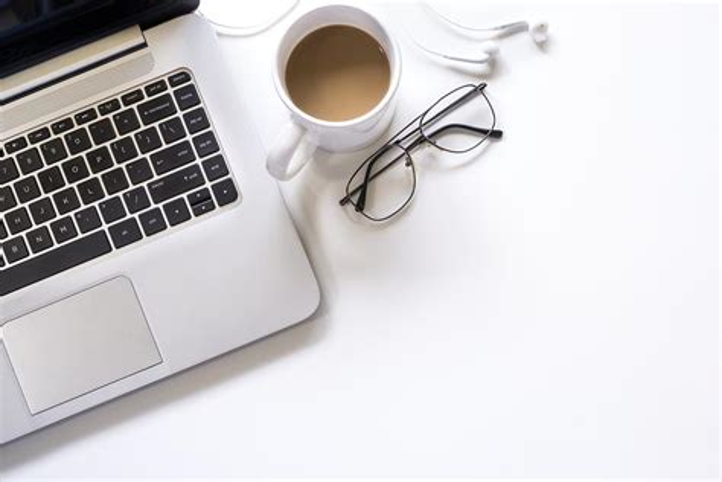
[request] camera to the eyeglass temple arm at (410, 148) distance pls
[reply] It's roughly 83.2 cm from the lens.
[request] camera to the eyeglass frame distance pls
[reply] It's roughly 83.3 cm from the lens.
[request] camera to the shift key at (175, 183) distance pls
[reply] It's roughly 79.4 cm from the lens.
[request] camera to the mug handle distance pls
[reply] It's roughly 75.7 cm from the lens.
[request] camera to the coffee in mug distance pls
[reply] It's roughly 79.0 cm from the lens.
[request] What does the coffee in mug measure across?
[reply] Around 7.2 cm across.
